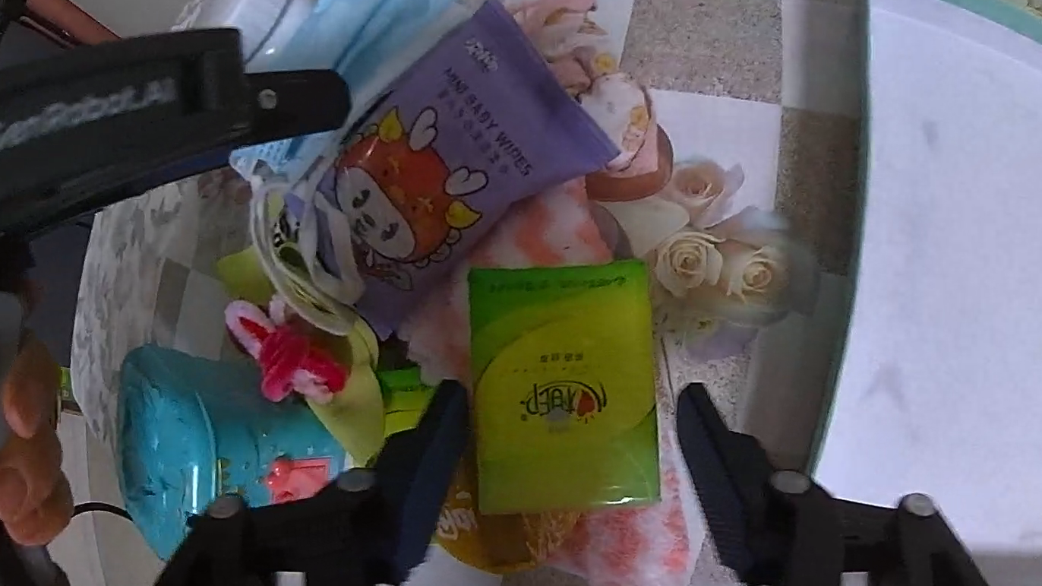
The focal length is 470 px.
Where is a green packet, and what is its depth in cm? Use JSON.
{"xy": [560, 340], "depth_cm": 11.1}
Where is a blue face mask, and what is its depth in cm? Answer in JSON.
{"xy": [375, 17], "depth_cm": 13.0}
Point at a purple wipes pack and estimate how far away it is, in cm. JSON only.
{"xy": [476, 131], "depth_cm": 12.7}
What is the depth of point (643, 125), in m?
0.145
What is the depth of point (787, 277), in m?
0.142
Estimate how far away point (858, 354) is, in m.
0.127
